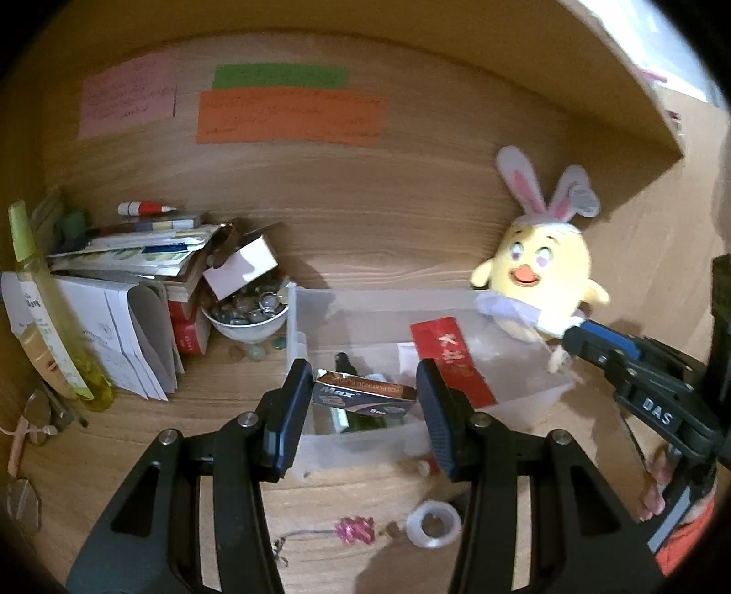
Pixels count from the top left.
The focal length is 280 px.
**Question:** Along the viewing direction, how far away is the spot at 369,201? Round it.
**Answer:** 0.33 meters

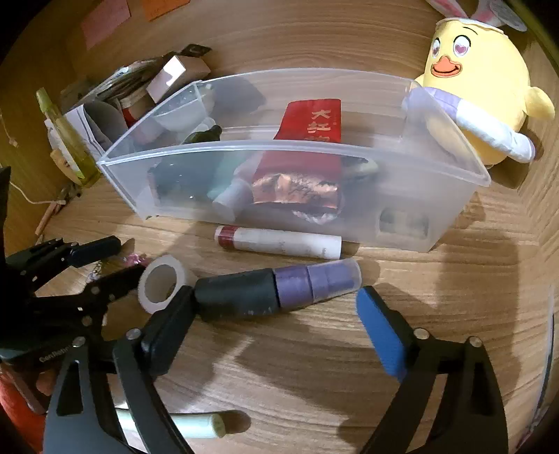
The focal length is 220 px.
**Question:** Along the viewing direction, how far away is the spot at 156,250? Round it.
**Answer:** 0.16 meters

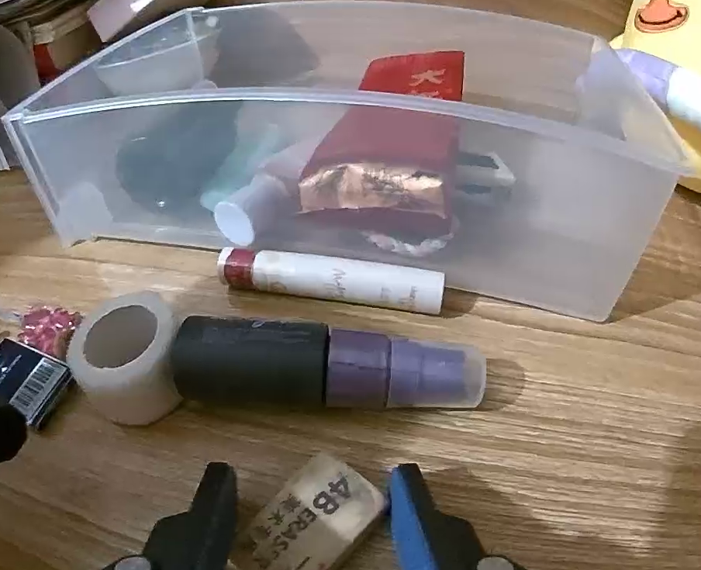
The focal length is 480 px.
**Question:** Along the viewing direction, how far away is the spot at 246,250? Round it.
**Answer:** 0.18 meters

